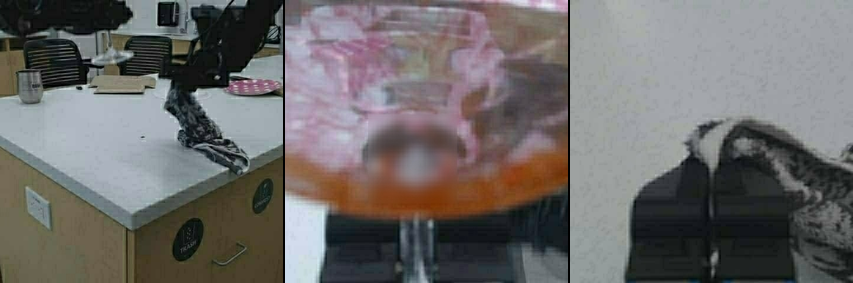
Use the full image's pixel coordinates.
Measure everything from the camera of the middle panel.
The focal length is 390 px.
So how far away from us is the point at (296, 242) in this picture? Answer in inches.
20.8 inches or so.
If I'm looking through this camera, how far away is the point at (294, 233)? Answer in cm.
54.4 centimetres, roughly.
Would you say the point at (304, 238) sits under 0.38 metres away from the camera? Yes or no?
No
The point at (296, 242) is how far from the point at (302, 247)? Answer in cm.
roughly 1.4 centimetres
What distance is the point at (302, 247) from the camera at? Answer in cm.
Somewhere near 52.1 centimetres.
